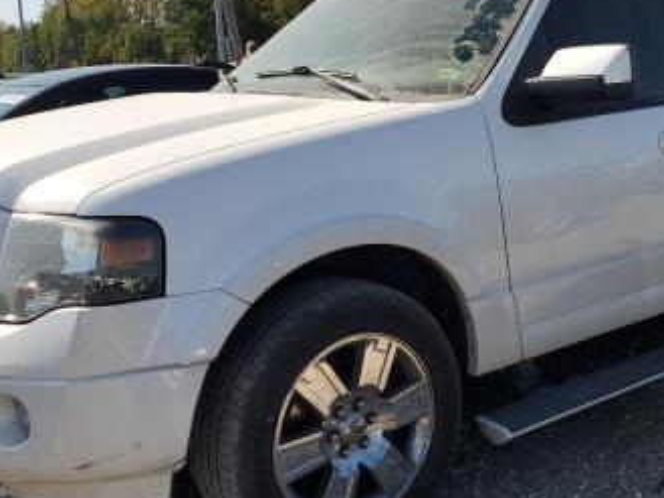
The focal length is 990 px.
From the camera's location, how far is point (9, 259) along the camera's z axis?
2.78 metres

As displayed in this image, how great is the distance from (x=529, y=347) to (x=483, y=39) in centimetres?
111

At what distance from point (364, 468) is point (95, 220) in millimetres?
1141

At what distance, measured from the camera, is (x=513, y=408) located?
341 cm

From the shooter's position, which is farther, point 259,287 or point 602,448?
point 602,448

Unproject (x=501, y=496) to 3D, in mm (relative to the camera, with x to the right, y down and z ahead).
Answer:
(595, 871, 3480)

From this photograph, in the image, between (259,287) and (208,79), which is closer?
(259,287)

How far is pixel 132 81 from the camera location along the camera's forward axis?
6996 mm

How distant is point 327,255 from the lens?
3.04m

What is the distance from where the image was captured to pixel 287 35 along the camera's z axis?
4387 mm

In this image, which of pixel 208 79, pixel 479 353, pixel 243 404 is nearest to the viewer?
pixel 243 404

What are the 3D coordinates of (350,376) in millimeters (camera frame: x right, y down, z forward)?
(58, 386, 3060)

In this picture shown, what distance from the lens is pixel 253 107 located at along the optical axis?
3.45m

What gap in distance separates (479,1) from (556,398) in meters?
1.49

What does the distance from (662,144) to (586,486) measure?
1.31 meters

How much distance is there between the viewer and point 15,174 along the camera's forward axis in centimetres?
292

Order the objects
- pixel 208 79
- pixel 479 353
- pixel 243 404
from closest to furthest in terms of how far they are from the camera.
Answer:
pixel 243 404 < pixel 479 353 < pixel 208 79

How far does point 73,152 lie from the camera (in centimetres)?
303

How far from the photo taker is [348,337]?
2958mm

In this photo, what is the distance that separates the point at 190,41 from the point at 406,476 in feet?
251

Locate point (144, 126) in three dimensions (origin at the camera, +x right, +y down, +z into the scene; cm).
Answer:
(-60, -40, 327)

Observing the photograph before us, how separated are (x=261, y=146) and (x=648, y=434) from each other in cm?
204

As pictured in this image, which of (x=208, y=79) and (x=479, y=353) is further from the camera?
(x=208, y=79)
